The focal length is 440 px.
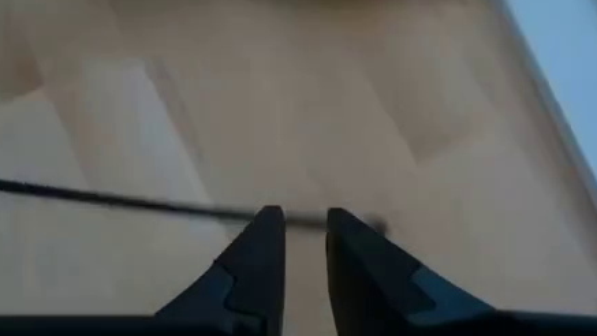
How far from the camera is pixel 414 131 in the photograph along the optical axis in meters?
0.201

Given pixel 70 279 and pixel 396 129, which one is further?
pixel 396 129

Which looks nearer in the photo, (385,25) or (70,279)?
(70,279)

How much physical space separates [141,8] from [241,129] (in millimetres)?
74

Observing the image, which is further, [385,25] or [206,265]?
[385,25]

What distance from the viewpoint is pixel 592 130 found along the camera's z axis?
206 millimetres

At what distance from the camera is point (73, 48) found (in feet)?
0.626

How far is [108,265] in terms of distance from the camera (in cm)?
17.8

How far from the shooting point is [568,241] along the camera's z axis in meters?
0.199

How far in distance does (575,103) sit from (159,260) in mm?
194

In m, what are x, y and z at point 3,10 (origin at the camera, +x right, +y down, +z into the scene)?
(-0.137, -0.073, 0.190)

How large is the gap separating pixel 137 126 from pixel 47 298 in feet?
0.262

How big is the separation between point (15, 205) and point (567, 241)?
0.234m

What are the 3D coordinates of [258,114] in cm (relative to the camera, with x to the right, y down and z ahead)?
(-1.8, -2.4, 19.5)

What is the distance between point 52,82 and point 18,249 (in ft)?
0.241

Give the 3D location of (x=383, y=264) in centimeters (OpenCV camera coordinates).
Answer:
(1.4, 1.6, 7.7)

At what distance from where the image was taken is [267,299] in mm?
67

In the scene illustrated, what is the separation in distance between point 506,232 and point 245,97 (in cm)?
12.5

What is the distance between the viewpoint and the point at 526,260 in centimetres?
19.6

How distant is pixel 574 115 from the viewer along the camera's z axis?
20.6cm

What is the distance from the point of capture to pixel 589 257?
199mm
